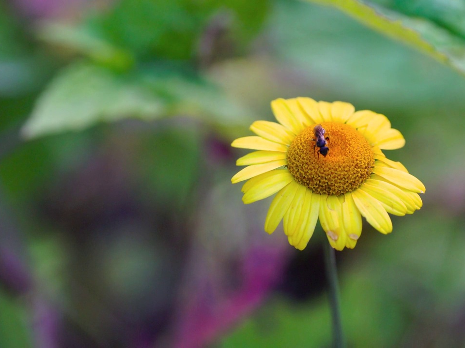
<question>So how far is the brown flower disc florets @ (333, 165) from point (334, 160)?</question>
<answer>Between the brown flower disc florets @ (333, 165) and point (334, 160), the distance is 0.1 cm.</answer>
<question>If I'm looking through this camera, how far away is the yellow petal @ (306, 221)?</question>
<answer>The picture puts the yellow petal @ (306, 221) at a depth of 11.7 cm.</answer>
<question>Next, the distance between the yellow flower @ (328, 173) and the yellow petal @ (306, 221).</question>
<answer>The yellow flower @ (328, 173) and the yellow petal @ (306, 221) sit about 1.0 cm from each other.</answer>
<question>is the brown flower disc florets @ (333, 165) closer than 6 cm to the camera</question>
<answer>No</answer>
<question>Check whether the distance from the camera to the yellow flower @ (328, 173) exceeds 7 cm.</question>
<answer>Yes</answer>
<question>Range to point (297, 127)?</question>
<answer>Point (297, 127) lies at roughly 13.1 cm from the camera.</answer>
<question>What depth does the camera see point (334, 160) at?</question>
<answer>The range from the camera to point (334, 160) is 12.1 cm.</answer>
